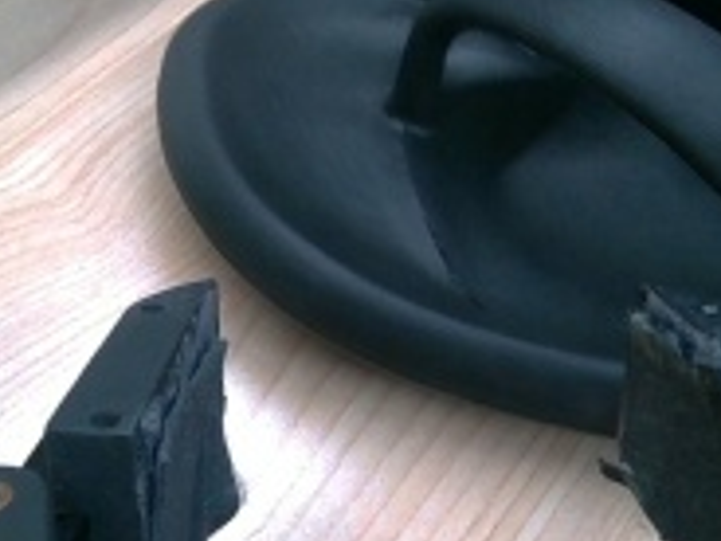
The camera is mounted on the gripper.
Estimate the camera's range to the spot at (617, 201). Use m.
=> About 0.20 m.
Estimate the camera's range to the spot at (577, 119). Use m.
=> About 0.21 m.
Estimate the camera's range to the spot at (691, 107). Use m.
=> About 0.16 m.
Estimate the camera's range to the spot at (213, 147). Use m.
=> About 0.19 m.
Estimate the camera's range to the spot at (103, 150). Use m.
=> About 0.20 m.
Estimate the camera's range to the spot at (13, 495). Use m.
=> About 0.07 m.
